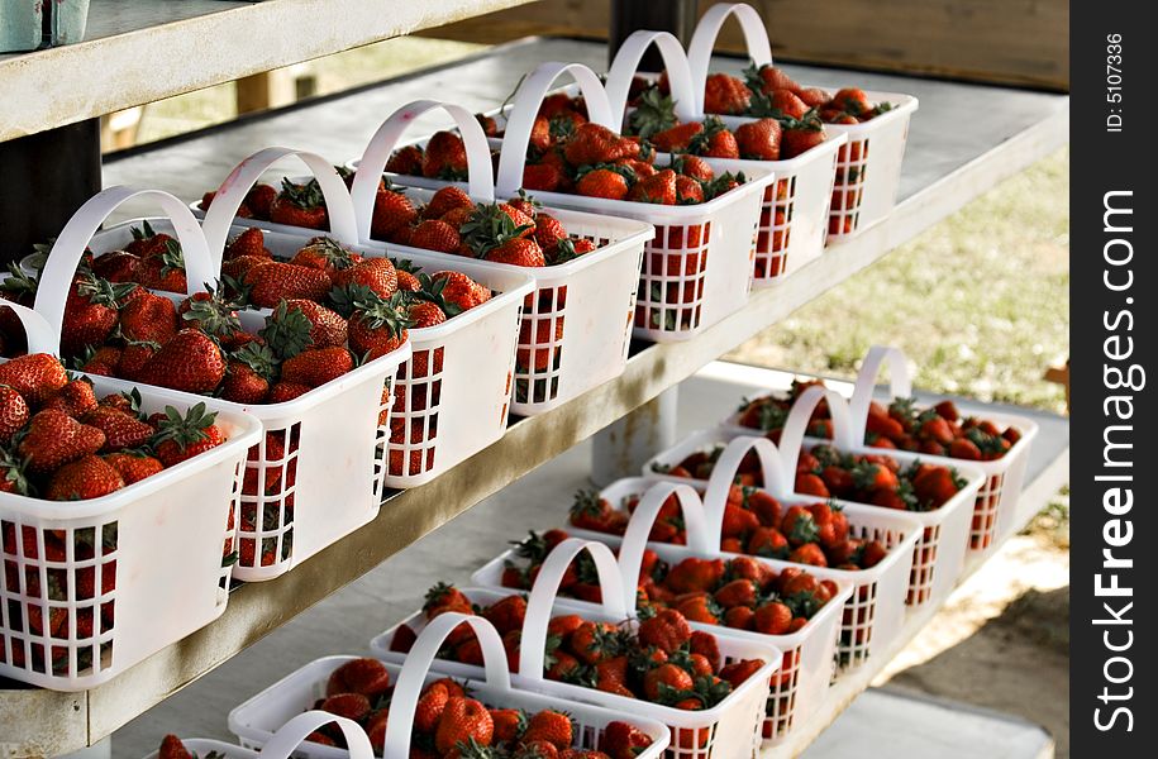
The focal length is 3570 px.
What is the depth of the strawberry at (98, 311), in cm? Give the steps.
Edges: (93, 276), (79, 357)
Physical size: about 5.7 cm
Apparent size = sqrt((93 - 79)^2 + (357 - 276)^2) = 82 px
Depth = focal length * physical size / apparent size = 3570 * 5.7 / 82 = 248.2 cm
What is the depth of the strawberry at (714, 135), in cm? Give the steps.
Edges: (688, 146), (738, 146)
Physical size: about 4.2 cm
Apparent size = 738 - 688 = 50 px
Depth = focal length * physical size / apparent size = 3570 * 4.2 / 50 = 299.9 cm
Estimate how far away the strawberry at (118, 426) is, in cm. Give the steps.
Edges: (85, 423), (147, 423)
Physical size: about 4.0 cm
Apparent size = 147 - 85 = 62 px
Depth = focal length * physical size / apparent size = 3570 * 4.0 / 62 = 230.3 cm
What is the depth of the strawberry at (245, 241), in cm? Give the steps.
Edges: (224, 256), (271, 254)
Physical size: about 3.6 cm
Apparent size = sqrt((271 - 224)^2 + (256 - 254)^2) = 47 px
Depth = focal length * physical size / apparent size = 3570 * 3.6 / 47 = 273.4 cm
